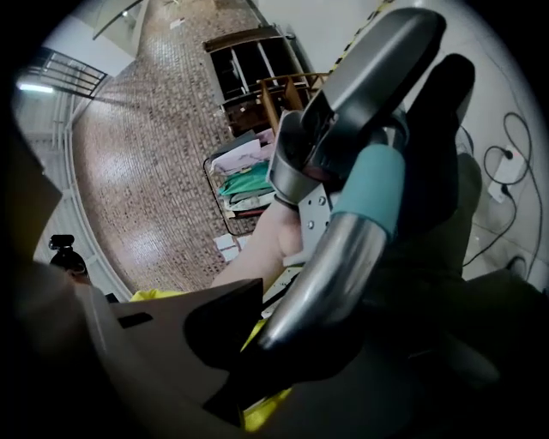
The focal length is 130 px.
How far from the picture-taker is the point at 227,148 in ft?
3.978

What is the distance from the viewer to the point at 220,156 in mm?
1212

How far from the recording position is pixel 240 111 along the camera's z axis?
3.515 ft

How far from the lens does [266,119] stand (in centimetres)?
115.1

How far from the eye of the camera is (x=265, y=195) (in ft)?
4.590

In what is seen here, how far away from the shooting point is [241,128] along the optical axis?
1164 millimetres
